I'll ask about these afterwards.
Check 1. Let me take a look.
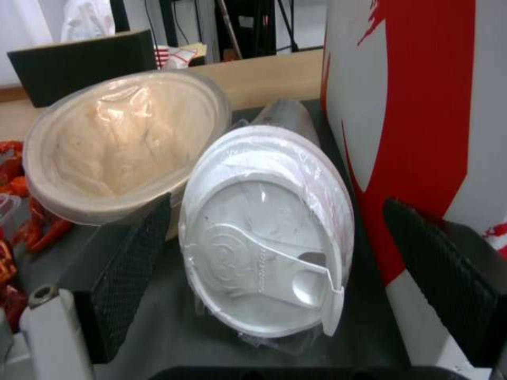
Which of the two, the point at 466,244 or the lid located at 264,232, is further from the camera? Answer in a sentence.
Given the point at 466,244 and the lid located at 264,232, the farther one from the lens is the lid located at 264,232.

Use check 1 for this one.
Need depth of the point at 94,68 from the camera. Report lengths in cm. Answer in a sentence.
The distance between the lens and the point at 94,68 is 47.9 centimetres.

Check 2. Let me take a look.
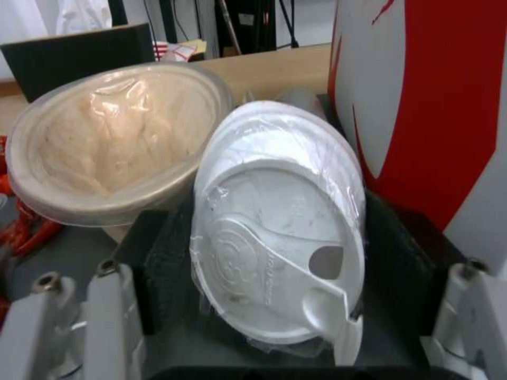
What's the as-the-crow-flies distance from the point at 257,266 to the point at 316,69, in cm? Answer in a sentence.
The vector from the point at 257,266 to the point at 316,69 has a length of 40.3 centimetres.

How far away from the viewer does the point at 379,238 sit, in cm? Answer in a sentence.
From the viewpoint of this photo, the point at 379,238 is 11.3 centimetres away.

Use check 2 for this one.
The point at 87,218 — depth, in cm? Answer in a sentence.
The point at 87,218 has a depth from the camera of 11.9 centimetres.

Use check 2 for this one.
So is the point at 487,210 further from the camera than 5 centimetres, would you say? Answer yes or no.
Yes.

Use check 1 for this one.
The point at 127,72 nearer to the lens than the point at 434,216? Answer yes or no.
No.

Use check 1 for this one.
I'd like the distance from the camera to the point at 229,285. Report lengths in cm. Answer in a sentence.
The point at 229,285 has a depth from the camera of 12.0 centimetres.

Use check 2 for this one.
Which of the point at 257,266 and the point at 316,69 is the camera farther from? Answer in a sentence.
Between the point at 257,266 and the point at 316,69, the greater distance from the camera belongs to the point at 316,69.

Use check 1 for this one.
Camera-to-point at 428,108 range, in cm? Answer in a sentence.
From the look of it, the point at 428,108 is 9.7 centimetres from the camera.

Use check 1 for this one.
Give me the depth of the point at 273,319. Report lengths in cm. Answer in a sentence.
Relative to the camera, the point at 273,319 sits at a depth of 12.5 centimetres.

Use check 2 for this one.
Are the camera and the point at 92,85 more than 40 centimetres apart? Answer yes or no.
No.

